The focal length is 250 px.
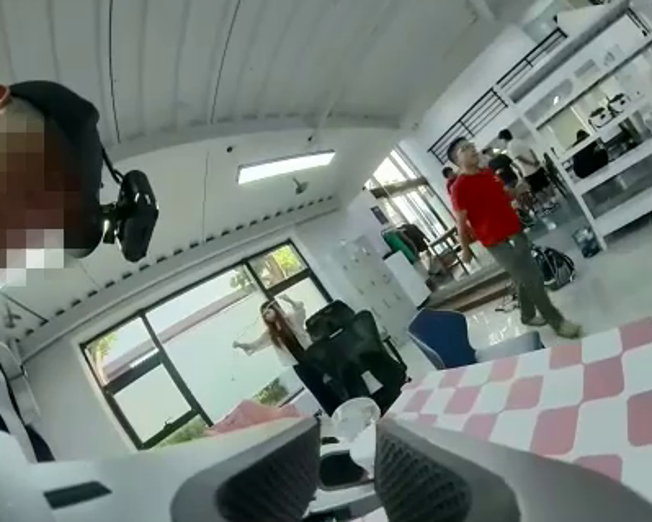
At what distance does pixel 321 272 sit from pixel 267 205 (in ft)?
4.503

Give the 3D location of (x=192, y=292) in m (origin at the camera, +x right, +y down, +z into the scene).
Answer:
(-1.945, 0.404, 3.351)

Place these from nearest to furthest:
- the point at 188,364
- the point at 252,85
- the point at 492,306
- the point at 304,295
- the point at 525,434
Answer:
the point at 525,434 → the point at 252,85 → the point at 492,306 → the point at 188,364 → the point at 304,295

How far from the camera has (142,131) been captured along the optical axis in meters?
1.543

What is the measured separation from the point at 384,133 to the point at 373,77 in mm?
998

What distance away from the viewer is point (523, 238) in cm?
151.3

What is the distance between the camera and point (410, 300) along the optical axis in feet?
12.901

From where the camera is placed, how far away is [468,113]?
6.136 m

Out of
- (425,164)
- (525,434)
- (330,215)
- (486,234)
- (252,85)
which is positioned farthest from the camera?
(425,164)

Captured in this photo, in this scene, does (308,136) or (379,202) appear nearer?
(308,136)

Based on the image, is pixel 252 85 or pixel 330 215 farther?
pixel 330 215

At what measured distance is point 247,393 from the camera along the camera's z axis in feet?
9.880

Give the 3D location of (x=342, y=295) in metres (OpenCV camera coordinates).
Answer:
(0.257, 0.542, 3.875)

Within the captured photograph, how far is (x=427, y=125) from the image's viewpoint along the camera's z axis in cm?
687.2

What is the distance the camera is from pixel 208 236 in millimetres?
3325

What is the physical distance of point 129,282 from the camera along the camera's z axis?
8.853 ft

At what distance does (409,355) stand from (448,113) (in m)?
7.230

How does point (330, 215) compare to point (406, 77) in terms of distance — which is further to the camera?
point (330, 215)

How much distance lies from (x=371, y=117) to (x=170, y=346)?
405.4 cm

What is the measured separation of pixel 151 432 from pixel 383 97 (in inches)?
199.14

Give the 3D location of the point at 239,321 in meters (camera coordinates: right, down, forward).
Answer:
(-1.278, 0.857, 3.446)

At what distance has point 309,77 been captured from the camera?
206.7cm

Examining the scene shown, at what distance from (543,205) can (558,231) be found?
120.9 centimetres
